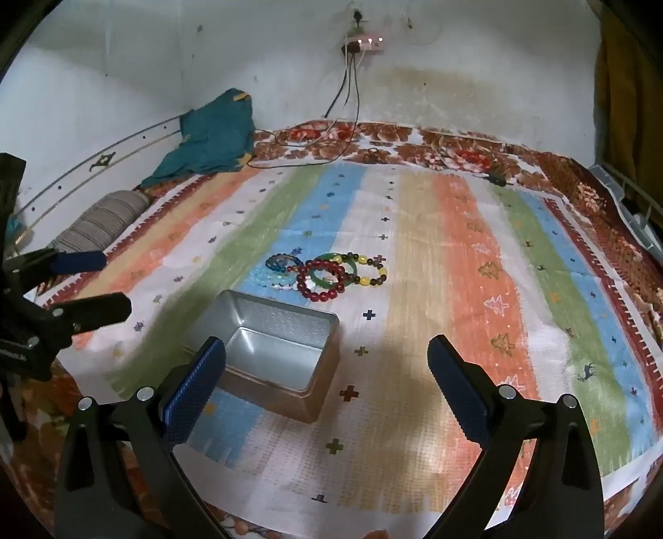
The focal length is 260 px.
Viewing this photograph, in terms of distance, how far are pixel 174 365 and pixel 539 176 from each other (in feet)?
3.758

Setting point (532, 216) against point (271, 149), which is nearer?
point (532, 216)

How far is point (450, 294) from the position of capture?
340 mm

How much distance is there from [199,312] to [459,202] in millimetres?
599

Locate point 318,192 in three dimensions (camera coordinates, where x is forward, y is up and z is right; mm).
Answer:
(615, 195, -30)

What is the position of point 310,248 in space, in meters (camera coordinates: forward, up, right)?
(0.443, 0.040, -0.035)

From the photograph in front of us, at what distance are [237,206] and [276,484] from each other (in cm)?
57.9

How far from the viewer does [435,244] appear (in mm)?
428

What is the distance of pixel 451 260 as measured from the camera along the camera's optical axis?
1.286 feet

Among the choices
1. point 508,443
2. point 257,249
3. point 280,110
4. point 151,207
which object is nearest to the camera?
point 508,443

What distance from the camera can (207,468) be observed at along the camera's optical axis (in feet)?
0.531

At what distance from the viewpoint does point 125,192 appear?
639 mm

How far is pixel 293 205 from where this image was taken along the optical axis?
56.9cm

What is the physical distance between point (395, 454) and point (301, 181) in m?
0.659

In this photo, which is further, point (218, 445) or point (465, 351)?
point (465, 351)

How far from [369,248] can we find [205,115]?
1139 millimetres

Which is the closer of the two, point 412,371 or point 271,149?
point 412,371

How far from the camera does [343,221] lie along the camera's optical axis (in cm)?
50.2

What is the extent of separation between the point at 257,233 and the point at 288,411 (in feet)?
1.204

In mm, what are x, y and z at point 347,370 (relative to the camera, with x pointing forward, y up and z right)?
(262, -107, 18)

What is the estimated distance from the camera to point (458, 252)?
40.6cm

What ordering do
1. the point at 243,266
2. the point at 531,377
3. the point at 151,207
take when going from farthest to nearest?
the point at 151,207 → the point at 243,266 → the point at 531,377

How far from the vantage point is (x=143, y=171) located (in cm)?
88.1
